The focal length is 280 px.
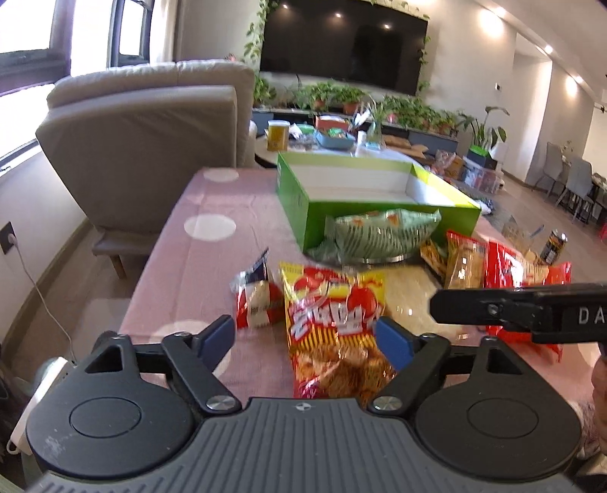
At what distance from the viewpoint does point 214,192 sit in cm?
45.4

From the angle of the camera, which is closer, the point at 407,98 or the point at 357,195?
the point at 357,195

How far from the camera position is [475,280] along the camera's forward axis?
10.50 inches

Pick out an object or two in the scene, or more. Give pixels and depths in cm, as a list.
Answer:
- small red-and-white packet (254, 299): 23.0 cm
- pink dotted tablecloth (208, 227): 36.1 cm
- grey armchair (151, 151): 57.3 cm
- open green box (379, 193): 52.8 cm
- green snack bag (379, 235): 28.3 cm
- red-and-yellow snack bag (334, 314): 19.9 cm

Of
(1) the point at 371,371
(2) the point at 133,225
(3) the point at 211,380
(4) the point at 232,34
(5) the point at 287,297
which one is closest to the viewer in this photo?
(3) the point at 211,380

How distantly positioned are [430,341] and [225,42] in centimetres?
274.3

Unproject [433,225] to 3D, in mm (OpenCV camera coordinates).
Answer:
(145, -34, 293)

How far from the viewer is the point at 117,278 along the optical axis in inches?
37.21

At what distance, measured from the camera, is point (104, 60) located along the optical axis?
1.116 meters

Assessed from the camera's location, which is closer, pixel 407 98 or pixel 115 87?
pixel 115 87

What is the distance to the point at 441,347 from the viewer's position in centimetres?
8.8

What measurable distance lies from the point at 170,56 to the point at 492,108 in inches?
124.89

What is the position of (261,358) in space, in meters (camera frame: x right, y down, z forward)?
(-0.033, 0.080, 0.211)

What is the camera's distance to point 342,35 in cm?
201.9

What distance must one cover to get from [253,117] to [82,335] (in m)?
2.097

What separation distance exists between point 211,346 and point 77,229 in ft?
4.767

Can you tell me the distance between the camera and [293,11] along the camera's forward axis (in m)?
1.836

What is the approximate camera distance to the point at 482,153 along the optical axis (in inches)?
91.38
